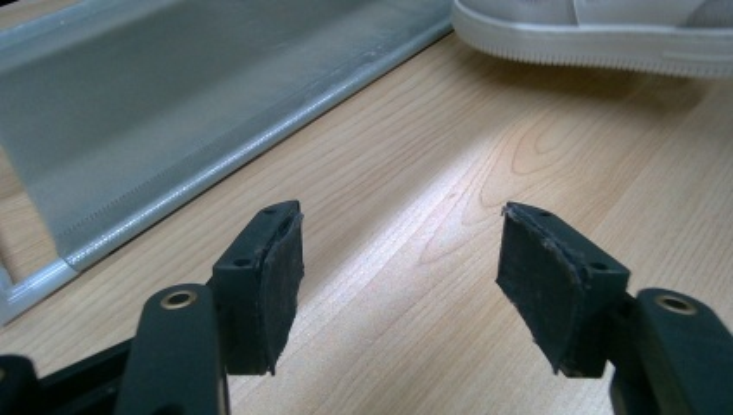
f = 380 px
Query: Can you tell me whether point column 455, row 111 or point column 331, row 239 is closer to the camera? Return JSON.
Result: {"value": "point column 331, row 239"}
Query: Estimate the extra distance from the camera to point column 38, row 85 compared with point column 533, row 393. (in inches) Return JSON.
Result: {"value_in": 4.7}
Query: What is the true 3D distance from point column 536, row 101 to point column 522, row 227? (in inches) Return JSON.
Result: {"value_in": 6.9}
